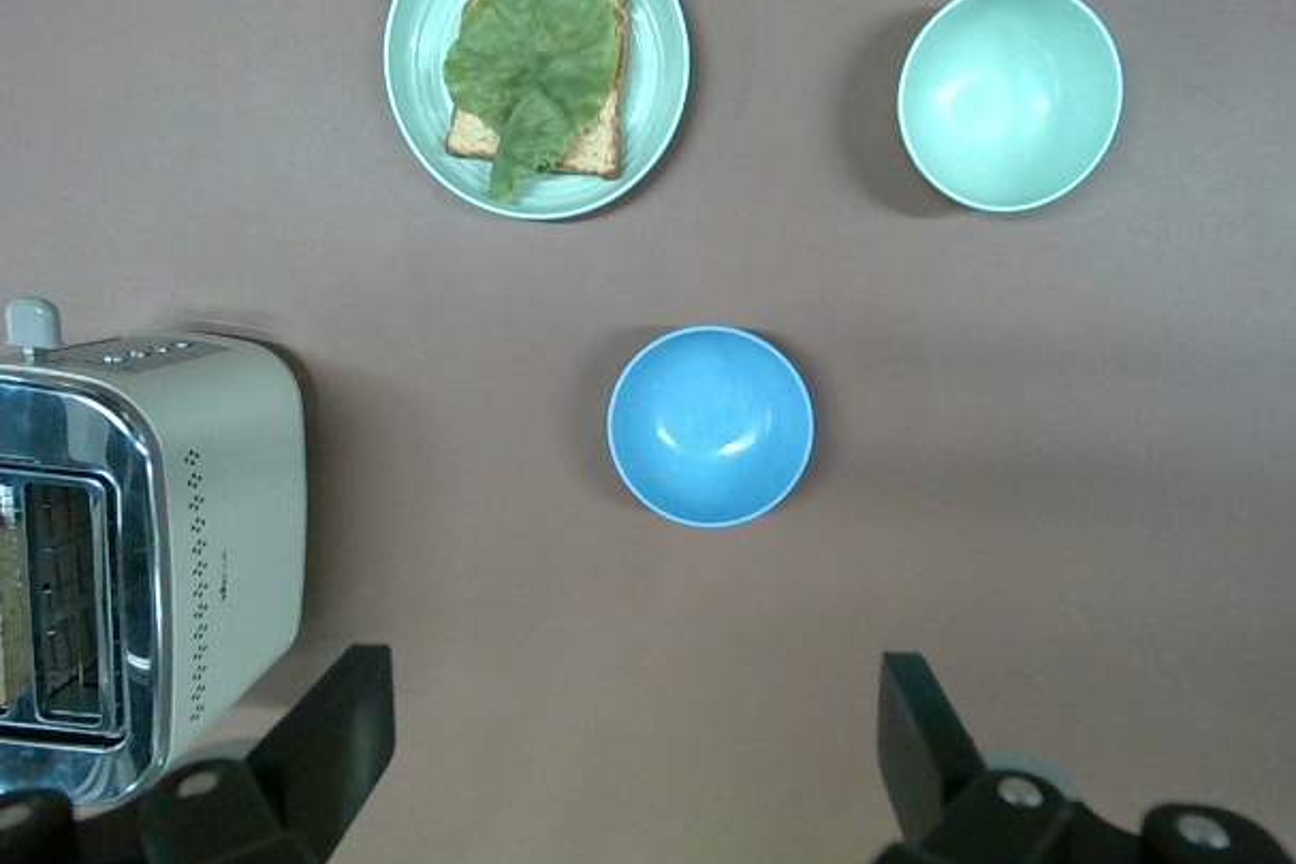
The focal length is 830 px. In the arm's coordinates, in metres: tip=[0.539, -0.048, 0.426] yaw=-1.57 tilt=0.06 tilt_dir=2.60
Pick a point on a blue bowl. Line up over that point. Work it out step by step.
Blue bowl: at (709, 412)
Where the gripper would land: (695, 386)
Gap right in the picture: about 0.010 m
Gap up in the picture: about -0.019 m
Picture right, in the arm's axes = (cos(yaw), sin(yaw)) = (cos(-1.57), sin(-1.57)) = (0.001, -1.000)
Picture up, in the arm's axes = (-sin(yaw), cos(yaw)) = (1.000, 0.001)
Move = gap right * picture right + gap up * picture up = 0.010 * (0.001, -1.000) + (-0.019) * (1.000, 0.001) = (-0.019, -0.010) m
Target = tip + move = (0.539, -0.048) + (-0.019, -0.010) = (0.520, -0.058) m
Distance to move = sqrt((-0.019)^2 + (-0.010)^2) = 0.021 m
Lined up already (within 0.02 m)? 0.021 >= 0.02, so no
